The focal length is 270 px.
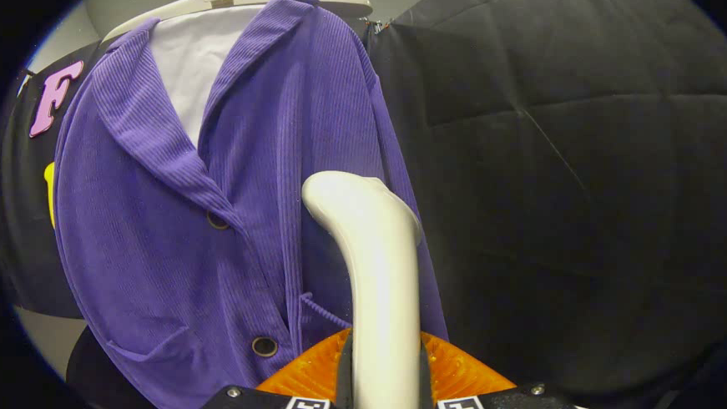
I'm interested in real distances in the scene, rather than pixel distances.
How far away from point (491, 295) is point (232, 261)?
616 mm

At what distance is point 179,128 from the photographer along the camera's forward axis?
0.17m

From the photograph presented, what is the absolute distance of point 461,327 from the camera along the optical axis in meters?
0.68

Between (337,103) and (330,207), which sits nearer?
(330,207)

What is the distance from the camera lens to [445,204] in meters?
0.73

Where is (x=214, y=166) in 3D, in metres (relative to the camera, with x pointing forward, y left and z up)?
(0.179, 0.110, 0.033)

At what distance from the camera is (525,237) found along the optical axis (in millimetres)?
510

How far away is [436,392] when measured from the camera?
74 millimetres

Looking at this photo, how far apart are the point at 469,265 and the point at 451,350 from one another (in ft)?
2.00

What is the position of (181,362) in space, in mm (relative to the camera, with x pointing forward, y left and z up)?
(154, 160, -150)

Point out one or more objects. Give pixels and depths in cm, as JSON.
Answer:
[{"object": "purple corduroy jacket", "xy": [176, 236], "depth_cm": 17.0}, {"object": "white garment steamer", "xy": [376, 303], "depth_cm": 11.6}]

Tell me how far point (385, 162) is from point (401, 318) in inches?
5.60

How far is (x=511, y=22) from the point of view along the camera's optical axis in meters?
0.45

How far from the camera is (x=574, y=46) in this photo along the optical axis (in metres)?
0.33

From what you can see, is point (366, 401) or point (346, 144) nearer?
point (366, 401)

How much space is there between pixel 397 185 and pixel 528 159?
1.413 ft

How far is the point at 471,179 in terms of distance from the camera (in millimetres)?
644
